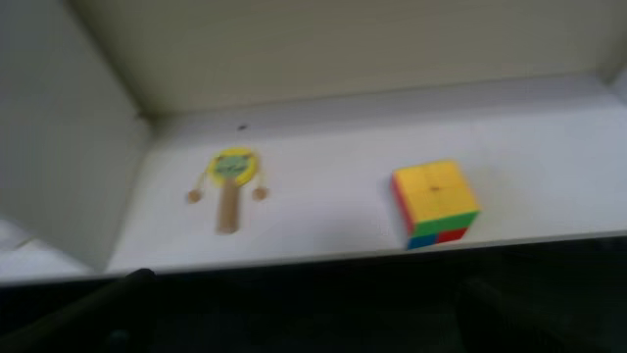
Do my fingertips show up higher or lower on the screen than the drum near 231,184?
lower
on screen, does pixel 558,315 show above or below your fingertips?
below
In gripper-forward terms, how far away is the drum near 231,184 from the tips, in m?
0.205 metres
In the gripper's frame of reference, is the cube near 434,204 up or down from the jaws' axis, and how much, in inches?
down by 2.2 inches
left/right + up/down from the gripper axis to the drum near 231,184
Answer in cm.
left by 8.4 centimetres; down by 8.3 centimetres
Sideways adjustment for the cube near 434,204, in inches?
right by 3.5 inches
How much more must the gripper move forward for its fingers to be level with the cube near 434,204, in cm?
13.0 centimetres
